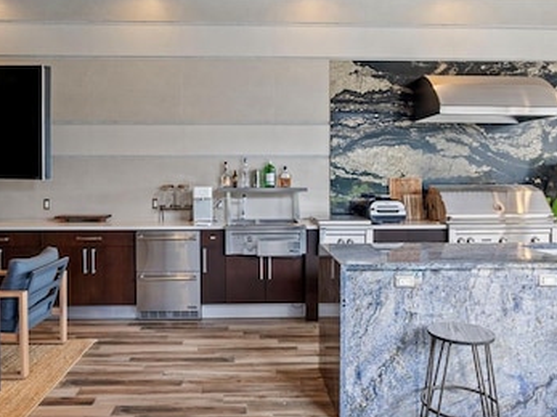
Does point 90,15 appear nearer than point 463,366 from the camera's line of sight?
No

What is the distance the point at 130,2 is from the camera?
16.3 ft

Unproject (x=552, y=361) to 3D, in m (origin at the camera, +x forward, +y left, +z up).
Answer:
(2.93, -1.54, -0.86)

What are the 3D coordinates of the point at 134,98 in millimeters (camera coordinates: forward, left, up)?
(5081, 1498, 1142)

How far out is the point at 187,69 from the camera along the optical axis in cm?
509

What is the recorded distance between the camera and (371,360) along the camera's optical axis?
2833 millimetres

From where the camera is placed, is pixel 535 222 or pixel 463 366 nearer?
pixel 463 366

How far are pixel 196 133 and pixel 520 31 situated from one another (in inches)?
141

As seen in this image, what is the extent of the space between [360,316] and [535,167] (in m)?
3.66

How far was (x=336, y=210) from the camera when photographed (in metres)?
5.36

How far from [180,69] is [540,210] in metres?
3.89

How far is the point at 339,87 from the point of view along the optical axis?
17.2ft

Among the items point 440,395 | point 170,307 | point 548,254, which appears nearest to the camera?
point 440,395

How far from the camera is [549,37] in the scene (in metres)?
5.30

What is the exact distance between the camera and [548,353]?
2.92m

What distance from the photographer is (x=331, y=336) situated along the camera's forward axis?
301cm

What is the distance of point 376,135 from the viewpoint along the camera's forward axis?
17.5 feet

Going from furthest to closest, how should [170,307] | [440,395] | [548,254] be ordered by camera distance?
[170,307], [548,254], [440,395]

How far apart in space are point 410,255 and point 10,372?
280 cm

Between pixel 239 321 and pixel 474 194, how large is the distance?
104 inches

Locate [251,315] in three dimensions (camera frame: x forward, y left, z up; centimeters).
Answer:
(488, 27, -102)

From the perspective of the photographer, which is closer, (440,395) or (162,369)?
(440,395)

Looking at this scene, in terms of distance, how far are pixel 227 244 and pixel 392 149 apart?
205 centimetres
